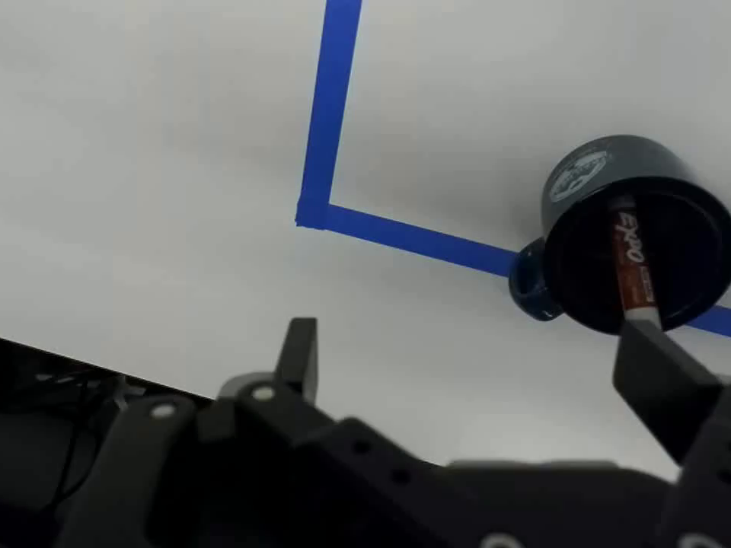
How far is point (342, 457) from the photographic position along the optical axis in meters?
0.088

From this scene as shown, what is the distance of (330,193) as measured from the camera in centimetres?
43.7

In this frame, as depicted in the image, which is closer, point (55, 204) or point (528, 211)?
point (528, 211)

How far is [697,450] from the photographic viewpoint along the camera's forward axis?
91 millimetres

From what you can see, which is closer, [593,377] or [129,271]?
[593,377]

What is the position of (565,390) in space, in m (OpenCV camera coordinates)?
(0.175, 0.102, 0.491)

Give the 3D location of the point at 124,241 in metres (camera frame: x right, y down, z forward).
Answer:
(-0.220, -0.030, 0.508)

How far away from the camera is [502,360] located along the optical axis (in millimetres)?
488

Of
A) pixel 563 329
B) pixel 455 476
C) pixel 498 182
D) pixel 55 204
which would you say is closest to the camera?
pixel 455 476

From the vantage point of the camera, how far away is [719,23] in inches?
12.90

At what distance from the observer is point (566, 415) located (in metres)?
0.505

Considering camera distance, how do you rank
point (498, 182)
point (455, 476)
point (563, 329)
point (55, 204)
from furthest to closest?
point (55, 204), point (563, 329), point (498, 182), point (455, 476)

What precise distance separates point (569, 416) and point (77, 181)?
0.482 m

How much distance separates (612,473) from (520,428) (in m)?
0.455

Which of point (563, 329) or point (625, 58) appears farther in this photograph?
point (563, 329)

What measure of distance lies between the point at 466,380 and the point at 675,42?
0.306m

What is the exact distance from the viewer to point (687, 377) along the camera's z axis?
0.416ft

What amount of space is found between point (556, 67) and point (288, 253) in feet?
0.816

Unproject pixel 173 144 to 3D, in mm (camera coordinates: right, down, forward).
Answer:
(-153, -104, 444)

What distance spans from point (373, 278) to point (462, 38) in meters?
0.199

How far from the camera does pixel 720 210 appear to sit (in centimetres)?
29.5

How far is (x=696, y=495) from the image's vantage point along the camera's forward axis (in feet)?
0.260

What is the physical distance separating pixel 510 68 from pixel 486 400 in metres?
0.293
